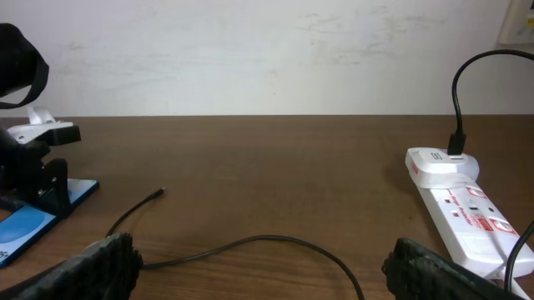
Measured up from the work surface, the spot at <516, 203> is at 0.0 inches.
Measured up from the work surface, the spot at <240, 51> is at 5.8 inches.
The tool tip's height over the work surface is 6.7 inches.
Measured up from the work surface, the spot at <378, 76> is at 3.4 inches.
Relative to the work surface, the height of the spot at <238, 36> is 7.0 inches.
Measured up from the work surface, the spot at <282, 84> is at 2.9 inches.
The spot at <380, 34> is 6.6 inches above the work surface.
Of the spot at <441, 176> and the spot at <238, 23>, the spot at <238, 23> is higher.
